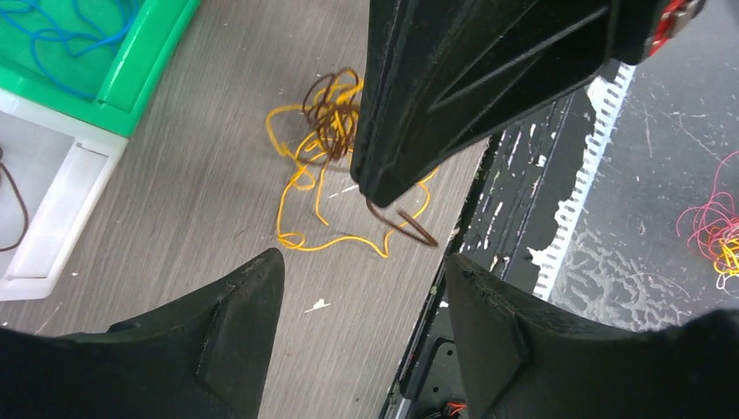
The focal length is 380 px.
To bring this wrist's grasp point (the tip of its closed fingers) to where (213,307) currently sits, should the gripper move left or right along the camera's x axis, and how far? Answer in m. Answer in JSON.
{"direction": "left", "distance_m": 0.034}

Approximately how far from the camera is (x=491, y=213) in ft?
1.245

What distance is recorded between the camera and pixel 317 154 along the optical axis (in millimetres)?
320

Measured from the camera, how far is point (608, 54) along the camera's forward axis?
0.336ft

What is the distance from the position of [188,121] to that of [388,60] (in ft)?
0.793

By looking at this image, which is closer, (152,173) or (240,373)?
(240,373)

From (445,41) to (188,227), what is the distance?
27.4cm

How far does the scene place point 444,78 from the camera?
91 millimetres

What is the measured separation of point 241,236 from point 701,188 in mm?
538

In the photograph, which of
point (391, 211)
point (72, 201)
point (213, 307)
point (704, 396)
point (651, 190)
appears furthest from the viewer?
point (651, 190)

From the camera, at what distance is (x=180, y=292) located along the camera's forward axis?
30.2cm

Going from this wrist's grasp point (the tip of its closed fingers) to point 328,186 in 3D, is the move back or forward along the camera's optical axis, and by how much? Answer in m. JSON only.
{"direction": "forward", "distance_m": 0.177}

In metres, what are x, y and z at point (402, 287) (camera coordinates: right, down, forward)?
(0.032, 0.072, 0.361)

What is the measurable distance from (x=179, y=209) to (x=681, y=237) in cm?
56.1

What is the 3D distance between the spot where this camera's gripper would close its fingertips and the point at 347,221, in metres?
0.188

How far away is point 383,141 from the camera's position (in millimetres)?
104

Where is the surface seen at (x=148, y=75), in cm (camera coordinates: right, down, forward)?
(-14.5, -8.9, 24.5)

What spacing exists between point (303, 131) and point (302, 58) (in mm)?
58

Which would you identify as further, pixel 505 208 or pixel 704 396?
pixel 505 208

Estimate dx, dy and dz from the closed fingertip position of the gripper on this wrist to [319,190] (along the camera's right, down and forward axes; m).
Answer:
(-0.040, -0.036, 0.175)

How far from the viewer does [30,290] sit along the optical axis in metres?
0.239

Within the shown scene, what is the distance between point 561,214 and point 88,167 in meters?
0.420

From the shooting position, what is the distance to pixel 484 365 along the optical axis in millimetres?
99

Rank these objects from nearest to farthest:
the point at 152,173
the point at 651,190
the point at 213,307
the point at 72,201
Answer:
1. the point at 213,307
2. the point at 72,201
3. the point at 152,173
4. the point at 651,190

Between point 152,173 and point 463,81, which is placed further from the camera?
point 152,173

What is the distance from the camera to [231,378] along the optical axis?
9.3cm

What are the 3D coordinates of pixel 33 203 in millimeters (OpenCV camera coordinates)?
(-236, -6, 262)
